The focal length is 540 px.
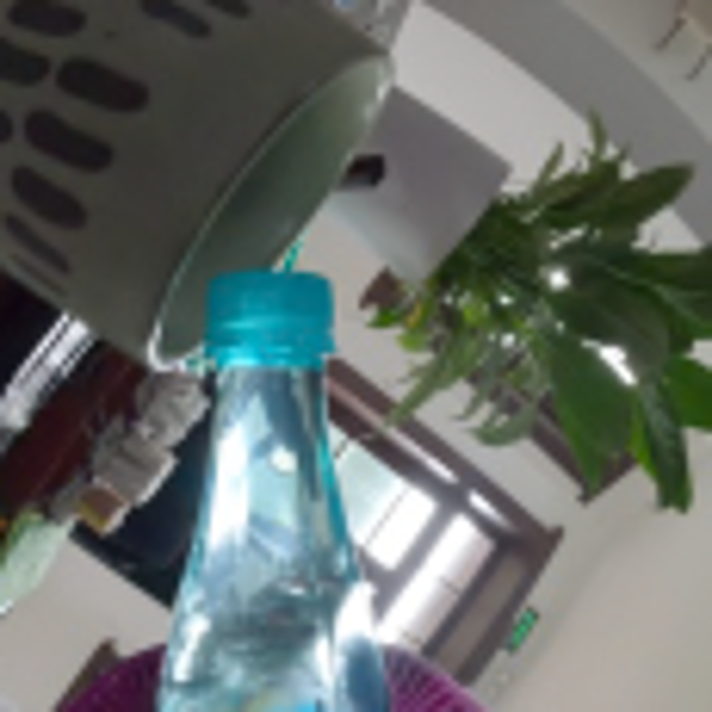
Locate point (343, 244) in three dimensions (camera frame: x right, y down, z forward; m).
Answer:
(-0.063, -0.694, 3.318)

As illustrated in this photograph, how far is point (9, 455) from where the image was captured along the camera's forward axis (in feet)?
0.891

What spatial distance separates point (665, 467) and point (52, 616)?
10.765 feet

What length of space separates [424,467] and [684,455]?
3135 mm

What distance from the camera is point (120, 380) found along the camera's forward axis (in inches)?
13.43

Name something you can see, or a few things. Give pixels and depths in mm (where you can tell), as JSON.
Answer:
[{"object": "leafy green plant", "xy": [597, 306], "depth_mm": 403}, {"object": "clear water bottle", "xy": [269, 665]}, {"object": "white slotted basket", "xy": [120, 77], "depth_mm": 74}]

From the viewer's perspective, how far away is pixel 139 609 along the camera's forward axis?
270.6 cm

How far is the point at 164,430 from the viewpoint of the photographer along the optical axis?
358mm

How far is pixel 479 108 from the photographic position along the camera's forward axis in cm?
117.2

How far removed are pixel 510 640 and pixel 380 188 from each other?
11.774 ft

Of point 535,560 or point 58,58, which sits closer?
point 58,58

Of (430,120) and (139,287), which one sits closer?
(139,287)

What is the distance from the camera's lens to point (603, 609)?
114.01 inches

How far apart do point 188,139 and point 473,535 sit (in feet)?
12.450

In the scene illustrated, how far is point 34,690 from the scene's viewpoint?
236.4cm

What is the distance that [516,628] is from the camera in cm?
322.7

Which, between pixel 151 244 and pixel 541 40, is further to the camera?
pixel 541 40

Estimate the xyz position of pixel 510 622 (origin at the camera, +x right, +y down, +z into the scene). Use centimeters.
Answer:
(106.2, 166.2, 309.7)
